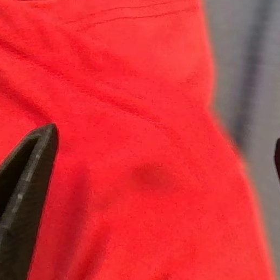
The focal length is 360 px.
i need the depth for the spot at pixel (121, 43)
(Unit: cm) 20.3 cm
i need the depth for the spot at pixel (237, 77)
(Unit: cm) 22.6 cm
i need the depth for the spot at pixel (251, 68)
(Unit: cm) 22.6 cm
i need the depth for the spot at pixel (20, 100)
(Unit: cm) 16.2 cm
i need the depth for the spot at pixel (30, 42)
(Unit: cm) 16.4 cm
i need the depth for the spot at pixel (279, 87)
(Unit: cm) 22.2 cm
